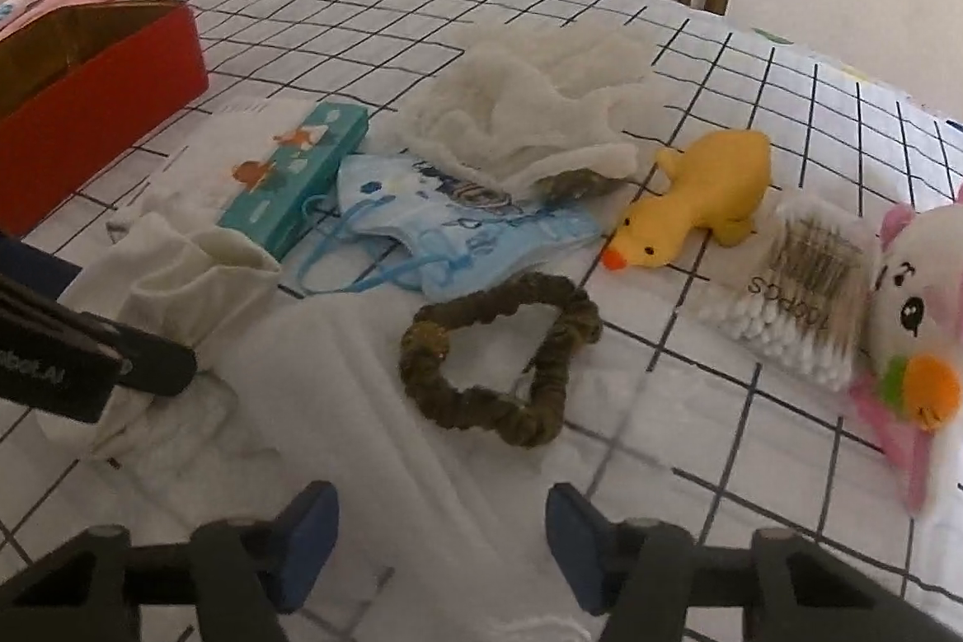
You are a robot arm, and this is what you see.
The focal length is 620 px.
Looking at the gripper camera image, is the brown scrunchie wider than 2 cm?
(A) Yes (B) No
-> (A) Yes
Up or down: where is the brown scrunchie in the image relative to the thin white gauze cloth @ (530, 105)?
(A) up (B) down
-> (B) down
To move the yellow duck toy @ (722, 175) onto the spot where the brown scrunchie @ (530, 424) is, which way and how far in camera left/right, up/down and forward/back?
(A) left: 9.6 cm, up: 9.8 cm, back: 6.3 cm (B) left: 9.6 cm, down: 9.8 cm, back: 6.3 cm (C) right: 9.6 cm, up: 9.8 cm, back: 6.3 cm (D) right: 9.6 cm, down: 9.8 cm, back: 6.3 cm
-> (B) left: 9.6 cm, down: 9.8 cm, back: 6.3 cm
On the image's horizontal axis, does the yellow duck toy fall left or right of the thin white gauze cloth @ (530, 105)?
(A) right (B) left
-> (A) right
